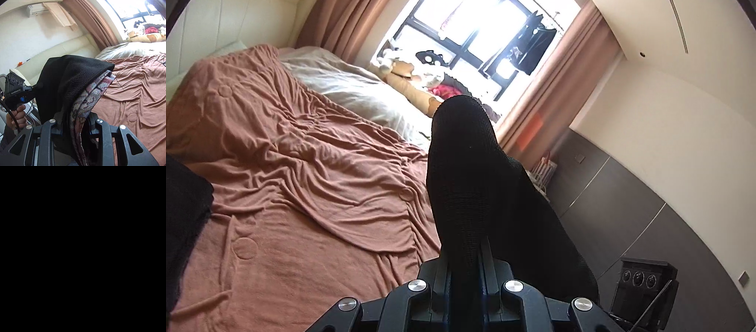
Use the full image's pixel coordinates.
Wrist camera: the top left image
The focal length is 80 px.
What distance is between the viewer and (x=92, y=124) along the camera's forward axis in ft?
0.25

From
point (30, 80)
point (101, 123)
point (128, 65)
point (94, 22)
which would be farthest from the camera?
point (94, 22)

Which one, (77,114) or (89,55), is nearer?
(77,114)

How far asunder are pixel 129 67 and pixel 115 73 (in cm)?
13.6

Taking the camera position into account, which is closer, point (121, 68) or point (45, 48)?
point (121, 68)

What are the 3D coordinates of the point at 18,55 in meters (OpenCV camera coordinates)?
(-0.907, -0.411, 0.827)

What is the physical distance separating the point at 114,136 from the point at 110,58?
98.9 cm

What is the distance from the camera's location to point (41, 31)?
3.427 ft

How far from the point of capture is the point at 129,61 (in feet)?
2.19

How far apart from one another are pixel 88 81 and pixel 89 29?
70.99 inches

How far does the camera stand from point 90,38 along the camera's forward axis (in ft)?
5.23

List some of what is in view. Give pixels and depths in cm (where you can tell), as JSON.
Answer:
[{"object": "patterned pink-and-grey band", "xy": [89, 94]}, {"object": "black fabric", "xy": [76, 76], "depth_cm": 9.6}]

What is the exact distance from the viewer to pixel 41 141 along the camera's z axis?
45 millimetres

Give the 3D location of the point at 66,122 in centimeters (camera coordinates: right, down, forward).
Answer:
(-2.0, 4.8, 8.7)

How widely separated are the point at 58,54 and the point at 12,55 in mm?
737

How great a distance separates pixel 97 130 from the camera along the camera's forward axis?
0.231 ft

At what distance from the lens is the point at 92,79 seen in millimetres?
87

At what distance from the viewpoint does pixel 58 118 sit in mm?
84
